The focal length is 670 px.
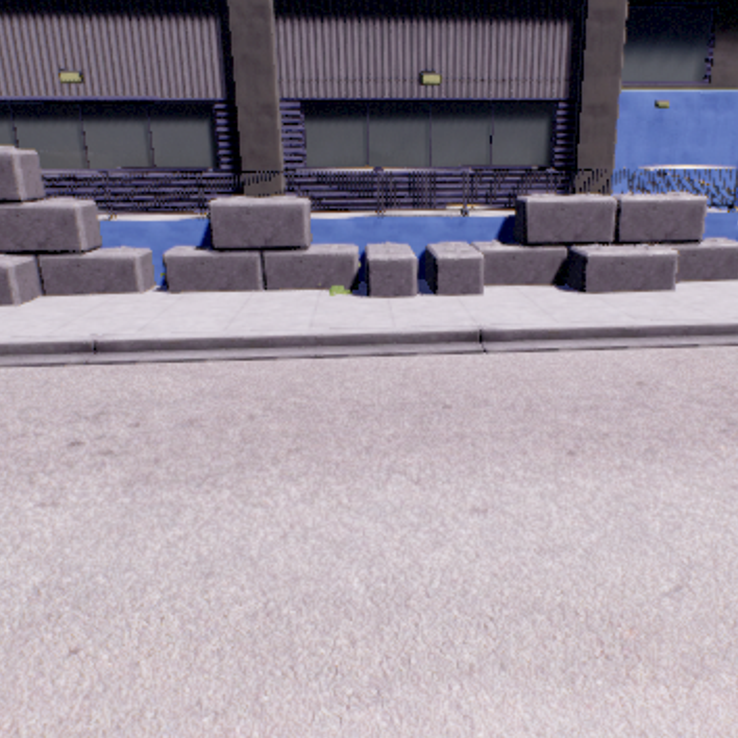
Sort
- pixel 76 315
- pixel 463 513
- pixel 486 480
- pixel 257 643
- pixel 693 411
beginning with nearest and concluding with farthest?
1. pixel 257 643
2. pixel 463 513
3. pixel 486 480
4. pixel 693 411
5. pixel 76 315

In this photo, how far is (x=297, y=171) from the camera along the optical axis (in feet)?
53.0

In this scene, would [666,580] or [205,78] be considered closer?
[666,580]

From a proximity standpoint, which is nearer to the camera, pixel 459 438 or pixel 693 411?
pixel 459 438

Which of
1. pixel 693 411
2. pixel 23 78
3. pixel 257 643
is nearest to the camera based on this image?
pixel 257 643

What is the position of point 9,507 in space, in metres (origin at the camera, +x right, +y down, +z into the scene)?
(-3.13, 1.22, 6.09)

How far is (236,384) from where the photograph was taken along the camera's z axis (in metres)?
9.19

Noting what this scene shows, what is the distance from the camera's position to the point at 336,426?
764 centimetres

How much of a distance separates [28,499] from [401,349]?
5698mm

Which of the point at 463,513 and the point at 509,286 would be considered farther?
the point at 509,286

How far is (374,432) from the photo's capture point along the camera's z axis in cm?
743

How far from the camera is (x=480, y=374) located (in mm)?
9319

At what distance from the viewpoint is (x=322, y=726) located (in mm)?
3578

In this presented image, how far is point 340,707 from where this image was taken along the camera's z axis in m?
3.69

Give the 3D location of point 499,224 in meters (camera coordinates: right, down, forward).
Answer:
(2.98, -3.25, 14.88)

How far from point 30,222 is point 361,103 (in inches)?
298

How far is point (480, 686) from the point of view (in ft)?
12.4

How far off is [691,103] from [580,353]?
60.2 feet

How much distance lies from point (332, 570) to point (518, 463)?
2.43 meters

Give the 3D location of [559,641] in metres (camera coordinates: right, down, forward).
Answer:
(1.21, 1.72, 4.10)

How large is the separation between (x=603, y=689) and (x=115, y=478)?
4.78m

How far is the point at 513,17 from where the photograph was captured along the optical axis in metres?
15.2

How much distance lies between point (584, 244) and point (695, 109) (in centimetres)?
1372
